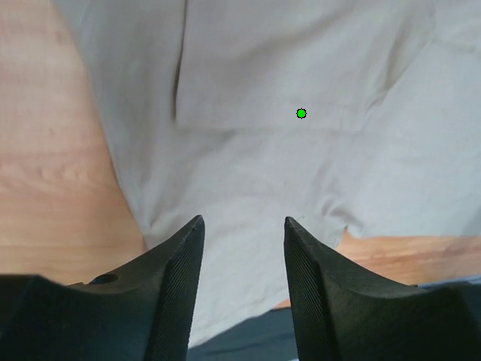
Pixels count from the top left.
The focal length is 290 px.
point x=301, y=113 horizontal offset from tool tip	Right by 4 centimetres
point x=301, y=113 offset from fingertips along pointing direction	11 centimetres
